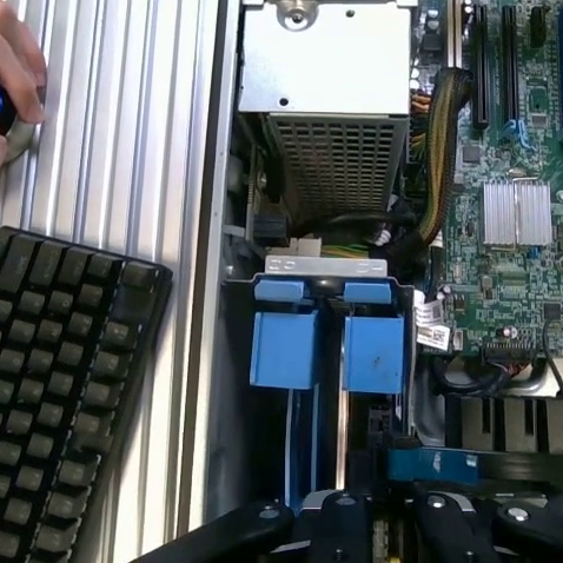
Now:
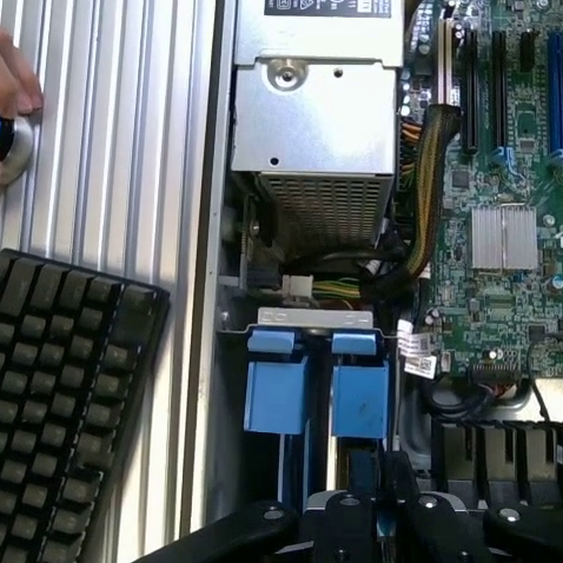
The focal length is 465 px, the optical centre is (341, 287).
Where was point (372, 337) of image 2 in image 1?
[387, 286]
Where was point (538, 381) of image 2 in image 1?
[555, 359]
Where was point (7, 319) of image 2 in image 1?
[5, 296]
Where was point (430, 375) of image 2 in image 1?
[443, 347]
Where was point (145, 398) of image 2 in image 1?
[145, 379]
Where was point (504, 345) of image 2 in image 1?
[518, 324]
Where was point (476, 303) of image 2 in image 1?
[489, 280]
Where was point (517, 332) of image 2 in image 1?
[532, 310]
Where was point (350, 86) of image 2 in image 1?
[362, 26]
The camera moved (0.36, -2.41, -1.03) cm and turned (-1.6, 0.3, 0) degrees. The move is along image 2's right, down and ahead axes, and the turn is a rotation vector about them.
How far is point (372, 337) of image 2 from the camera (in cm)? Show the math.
Match in image 1: (387, 286)
Lens distortion: small
Corrected for the turn = (387, 286) rotated by (1.6, -0.3, 0) degrees = (385, 273)
Parallax in y = 273 - 337 = -64 px
Pixels from centre = 273 - 287 = -14 px
Depth = (focal length · move down - pixels from centre · move ahead) / parallax = (465 · (-2.41) - (-14) · (-1.03)) / (-64) = (-1120.65 - 14.42) / (-64) = -1135.07 / (-64) = 17.7 cm
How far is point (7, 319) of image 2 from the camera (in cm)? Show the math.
Match in image 1: (5, 296)
Lens distortion: too large to triangulate
Depth ≈ 30.8 cm
